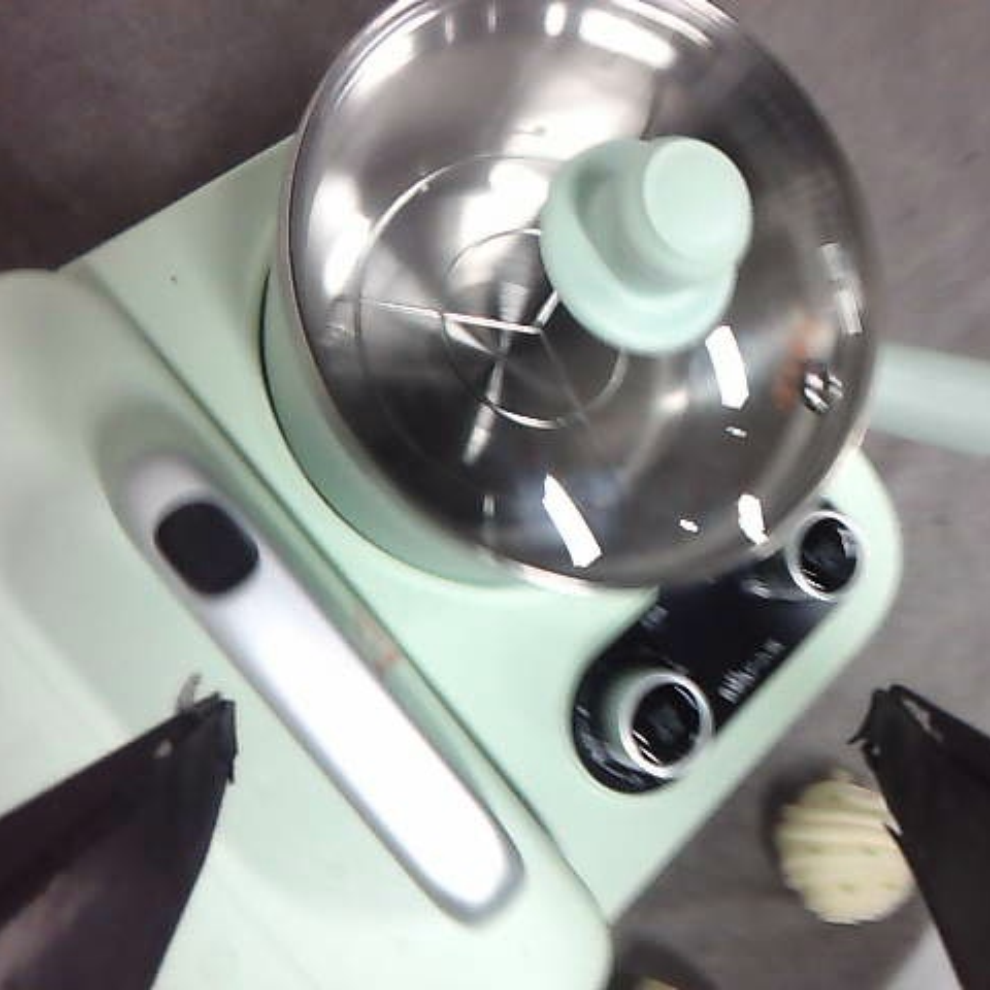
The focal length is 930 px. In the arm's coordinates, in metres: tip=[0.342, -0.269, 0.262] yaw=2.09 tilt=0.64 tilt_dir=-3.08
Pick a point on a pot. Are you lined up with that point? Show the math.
Pot: at (570, 298)
Spot straight below the gripper: (421, 710)
Error right in the image: about 0.023 m
Error up in the image: about 0.089 m
Image right, in the arm's axes = (cos(yaw), sin(yaw)) = (cos(2.09), sin(2.09)) = (-0.496, 0.868)
Image up, in the arm's axes = (-sin(yaw), cos(yaw)) = (-0.868, -0.496)
Move = error right * image right + error up * image up = 0.023 * (-0.496, 0.868) + 0.089 * (-0.868, -0.496) = (-0.089, -0.024) m
Goal = tip + move = (0.342, -0.269) + (-0.089, -0.024) = (0.253, -0.293) m
Distance to move = sqrt((-0.089)^2 + (-0.024)^2) = 0.092 m
Lined up (within 0.02 m)? 0.092 >= 0.02, so no
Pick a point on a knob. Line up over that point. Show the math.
Knob: at (656, 722)
Spot straight below the gripper: (421, 710)
Error right in the image: about 0.083 m
Error up in the image: about -0.005 m
Image right, in the arm's axes = (cos(yaw), sin(yaw)) = (cos(2.09), sin(2.09)) = (-0.496, 0.868)
Image up, in the arm's axes = (-sin(yaw), cos(yaw)) = (-0.868, -0.496)
Move = error right * image right + error up * image up = 0.083 * (-0.496, 0.868) + (-0.005) * (-0.868, -0.496) = (-0.037, 0.075) m
Goal = tip + move = (0.342, -0.269) + (-0.037, 0.075) = (0.305, -0.194) m
Distance to move = sqrt((-0.037)^2 + 0.075^2) = 0.084 m
Lined up before moving (within 0.02 m)? 0.084 >= 0.02, so no
